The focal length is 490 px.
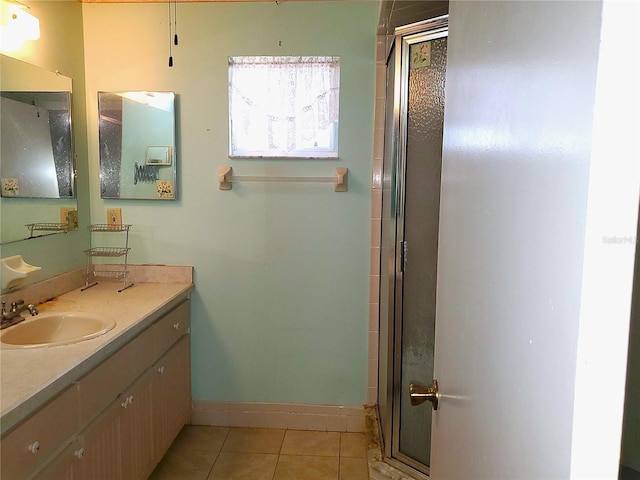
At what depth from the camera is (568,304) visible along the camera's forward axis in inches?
16.1

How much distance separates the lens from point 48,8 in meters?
2.27

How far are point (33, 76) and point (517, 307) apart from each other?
2.32 m

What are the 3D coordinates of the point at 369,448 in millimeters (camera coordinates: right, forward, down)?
(252, 2482, 1062)

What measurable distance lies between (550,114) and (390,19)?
6.45 ft

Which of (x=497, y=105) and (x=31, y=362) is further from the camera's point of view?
(x=31, y=362)

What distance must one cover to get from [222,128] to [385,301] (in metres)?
1.26

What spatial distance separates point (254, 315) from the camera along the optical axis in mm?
2742

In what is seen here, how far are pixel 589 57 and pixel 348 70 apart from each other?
232cm

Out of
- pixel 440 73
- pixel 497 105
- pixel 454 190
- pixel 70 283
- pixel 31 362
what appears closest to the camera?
pixel 497 105

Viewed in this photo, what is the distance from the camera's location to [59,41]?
237 centimetres

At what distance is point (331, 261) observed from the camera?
2686 millimetres

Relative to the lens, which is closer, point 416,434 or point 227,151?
point 416,434

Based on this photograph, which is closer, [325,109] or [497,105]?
[497,105]

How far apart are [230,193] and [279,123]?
46 cm

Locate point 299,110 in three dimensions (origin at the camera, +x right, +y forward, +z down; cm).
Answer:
(-11, 261, -69)

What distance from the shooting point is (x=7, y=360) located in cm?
154

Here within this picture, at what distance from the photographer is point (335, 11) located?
2539 millimetres

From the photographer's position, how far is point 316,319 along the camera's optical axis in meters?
2.73

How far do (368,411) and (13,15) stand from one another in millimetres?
2529

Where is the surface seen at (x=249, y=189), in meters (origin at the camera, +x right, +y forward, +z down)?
(-0.38, 2.65, -0.28)

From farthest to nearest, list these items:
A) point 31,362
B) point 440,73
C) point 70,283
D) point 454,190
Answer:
point 70,283 → point 440,73 → point 31,362 → point 454,190

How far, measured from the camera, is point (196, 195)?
2676 millimetres
